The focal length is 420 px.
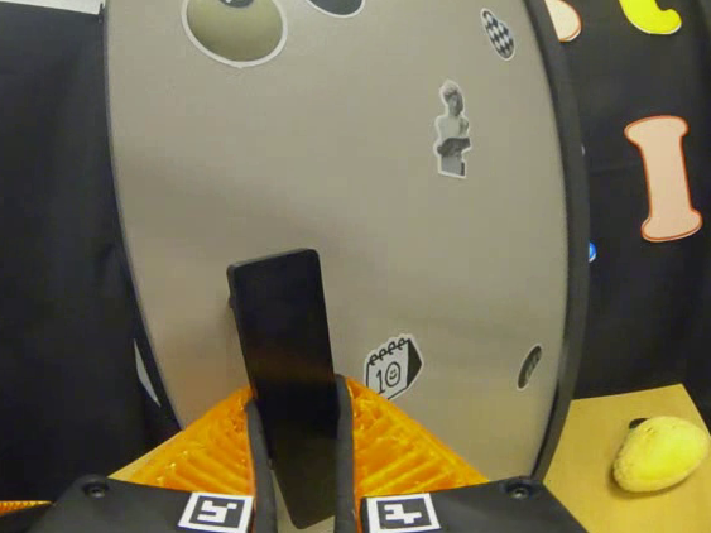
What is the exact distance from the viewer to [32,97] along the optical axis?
12.63 inches

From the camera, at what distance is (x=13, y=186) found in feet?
1.06

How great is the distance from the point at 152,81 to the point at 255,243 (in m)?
0.08

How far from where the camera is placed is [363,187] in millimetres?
182

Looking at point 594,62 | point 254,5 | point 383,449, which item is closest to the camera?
point 383,449

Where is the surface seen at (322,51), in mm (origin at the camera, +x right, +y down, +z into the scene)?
(-13, -110, 158)

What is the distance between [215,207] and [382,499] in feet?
0.39

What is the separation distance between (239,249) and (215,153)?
0.04 metres

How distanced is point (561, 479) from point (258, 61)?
2.459 ft

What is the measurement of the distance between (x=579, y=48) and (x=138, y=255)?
40.86 inches

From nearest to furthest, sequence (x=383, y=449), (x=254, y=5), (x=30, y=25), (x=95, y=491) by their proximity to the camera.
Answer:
(x=95, y=491)
(x=383, y=449)
(x=254, y=5)
(x=30, y=25)

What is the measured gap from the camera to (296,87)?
15.3cm

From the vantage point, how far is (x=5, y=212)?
319mm

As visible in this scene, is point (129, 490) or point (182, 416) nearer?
point (129, 490)

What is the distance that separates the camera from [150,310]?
11.5 centimetres

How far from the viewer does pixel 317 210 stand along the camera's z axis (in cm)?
16.6

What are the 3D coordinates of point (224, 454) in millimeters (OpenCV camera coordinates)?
(-36, 63, 102)

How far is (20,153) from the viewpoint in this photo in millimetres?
325

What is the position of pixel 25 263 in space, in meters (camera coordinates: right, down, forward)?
(-0.357, 0.010, 0.335)

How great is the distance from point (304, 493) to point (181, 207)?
0.13 m

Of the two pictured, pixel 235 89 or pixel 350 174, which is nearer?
pixel 235 89

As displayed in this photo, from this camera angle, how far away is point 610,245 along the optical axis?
2.657ft

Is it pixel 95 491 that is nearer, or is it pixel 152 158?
pixel 95 491
